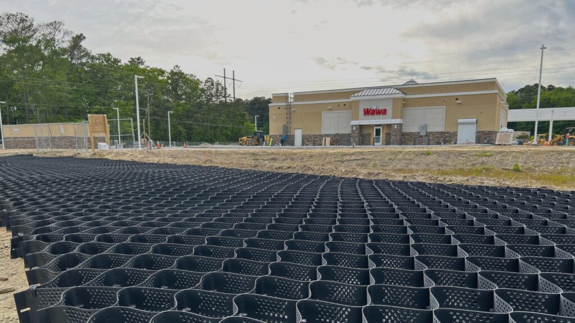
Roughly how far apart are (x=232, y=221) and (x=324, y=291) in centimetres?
277

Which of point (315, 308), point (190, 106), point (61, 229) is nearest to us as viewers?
point (315, 308)

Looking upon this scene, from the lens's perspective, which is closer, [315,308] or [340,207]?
[315,308]

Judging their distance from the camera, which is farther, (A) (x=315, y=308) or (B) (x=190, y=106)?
(B) (x=190, y=106)

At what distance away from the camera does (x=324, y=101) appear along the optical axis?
38625 mm

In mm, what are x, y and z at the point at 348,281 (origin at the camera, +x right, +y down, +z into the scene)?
(584, 1145, 3045)

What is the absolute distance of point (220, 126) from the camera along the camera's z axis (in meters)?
72.6

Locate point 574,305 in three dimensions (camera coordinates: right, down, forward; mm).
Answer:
(2059, 1035, 2301)

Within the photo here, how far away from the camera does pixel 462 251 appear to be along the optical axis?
3.62 meters

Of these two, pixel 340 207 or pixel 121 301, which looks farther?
pixel 340 207

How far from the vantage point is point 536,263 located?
10.7 feet

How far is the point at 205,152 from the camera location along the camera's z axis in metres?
28.2

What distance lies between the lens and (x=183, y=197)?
292 inches

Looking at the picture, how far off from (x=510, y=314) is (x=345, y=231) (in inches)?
102

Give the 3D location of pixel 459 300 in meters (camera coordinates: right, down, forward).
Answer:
(1.38, 1.12, 2.56)

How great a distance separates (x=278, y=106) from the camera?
40875 mm

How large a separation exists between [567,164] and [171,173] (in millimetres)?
21555

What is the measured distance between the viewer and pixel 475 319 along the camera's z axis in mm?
2141

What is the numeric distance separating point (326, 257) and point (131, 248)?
2.35 metres

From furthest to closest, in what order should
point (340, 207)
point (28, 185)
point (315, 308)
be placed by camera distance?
point (28, 185)
point (340, 207)
point (315, 308)

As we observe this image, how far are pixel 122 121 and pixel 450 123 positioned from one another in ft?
158

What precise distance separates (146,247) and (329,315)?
8.33 feet

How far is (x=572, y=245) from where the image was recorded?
3686 millimetres
